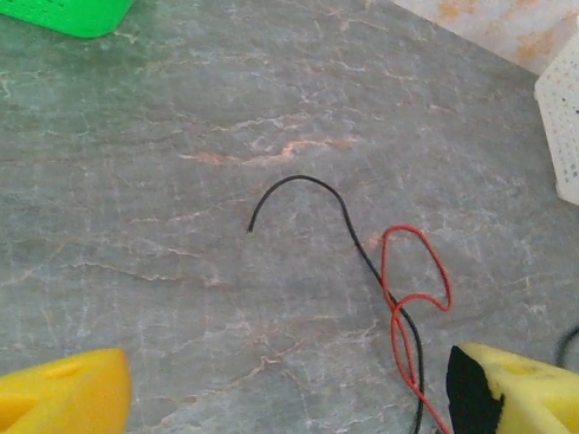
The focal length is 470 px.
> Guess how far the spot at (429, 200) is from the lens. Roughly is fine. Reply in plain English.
The range from the camera to the spot at (429, 200) is 48 centimetres.
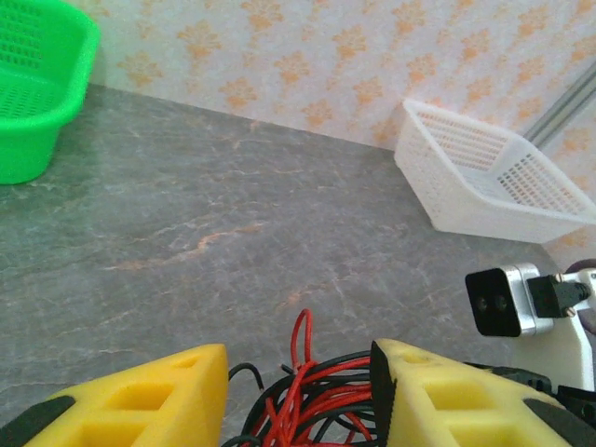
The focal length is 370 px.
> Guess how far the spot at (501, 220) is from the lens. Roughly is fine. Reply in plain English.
The range from the camera to the spot at (501, 220) is 56 centimetres.
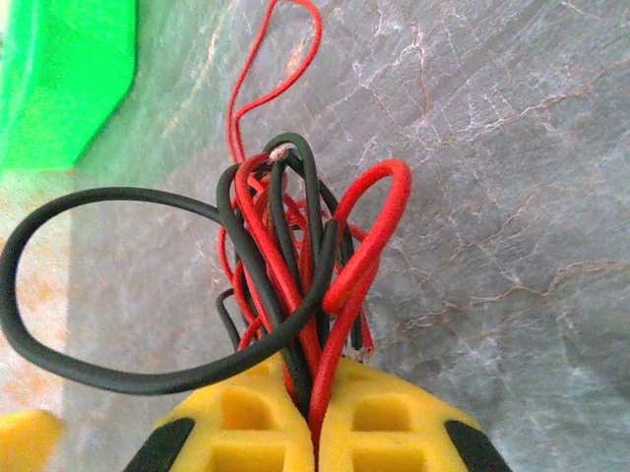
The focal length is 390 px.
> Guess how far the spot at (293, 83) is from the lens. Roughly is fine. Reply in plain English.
The range from the camera to the spot at (293, 83) is 22 centimetres.
